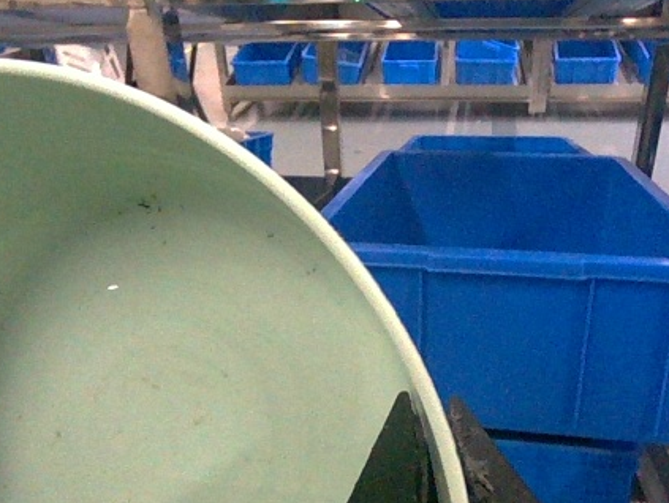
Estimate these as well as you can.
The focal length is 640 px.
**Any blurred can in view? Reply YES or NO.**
NO

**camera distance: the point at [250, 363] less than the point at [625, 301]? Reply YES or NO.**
YES

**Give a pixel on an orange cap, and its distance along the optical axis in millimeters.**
no orange cap in view

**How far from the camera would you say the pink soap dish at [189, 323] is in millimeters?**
no pink soap dish visible

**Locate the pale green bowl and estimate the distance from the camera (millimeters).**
[92, 383], 122 millimetres

